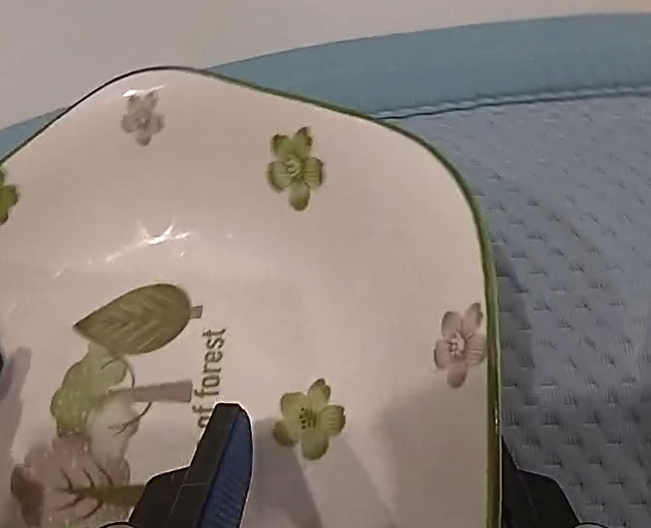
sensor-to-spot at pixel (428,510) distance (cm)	10.0
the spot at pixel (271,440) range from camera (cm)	13.0
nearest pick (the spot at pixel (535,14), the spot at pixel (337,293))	spot at pixel (337,293)
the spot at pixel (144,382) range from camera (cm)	14.6
